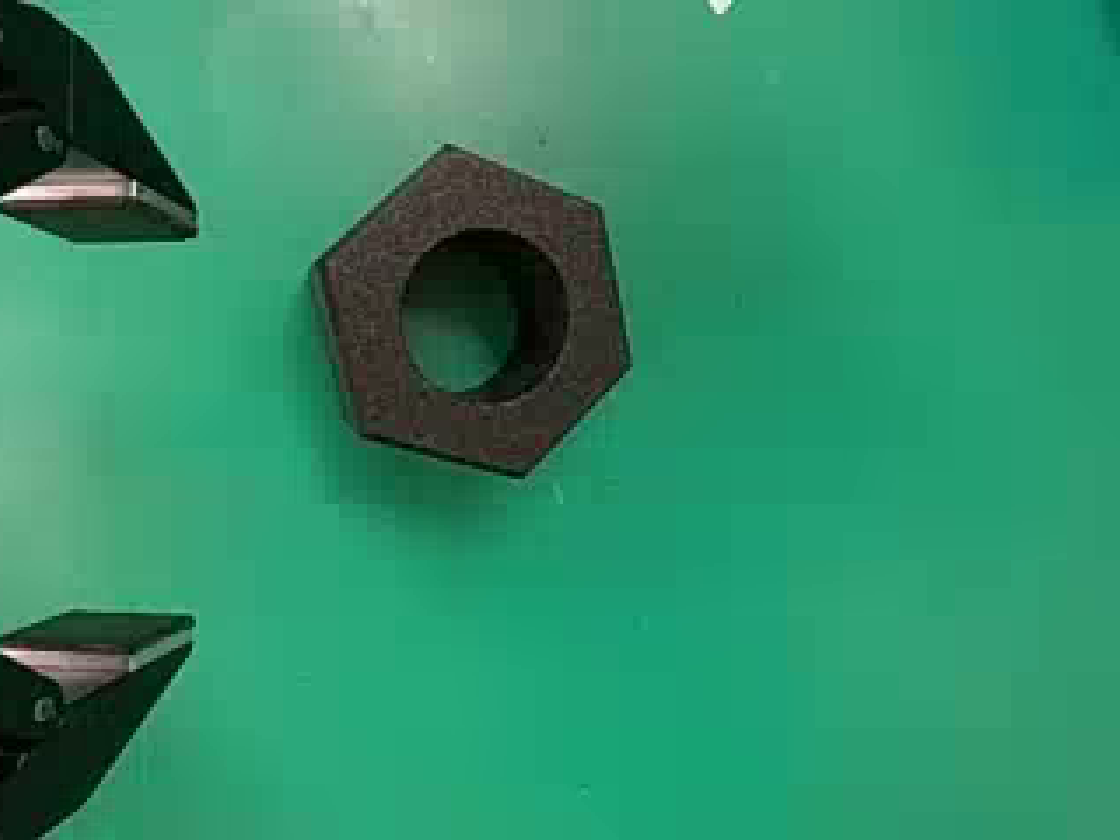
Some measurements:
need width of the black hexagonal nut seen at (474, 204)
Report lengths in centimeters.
Probably around 9.7 centimeters.
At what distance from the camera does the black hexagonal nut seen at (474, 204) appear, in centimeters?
Maybe 22.0 centimeters.
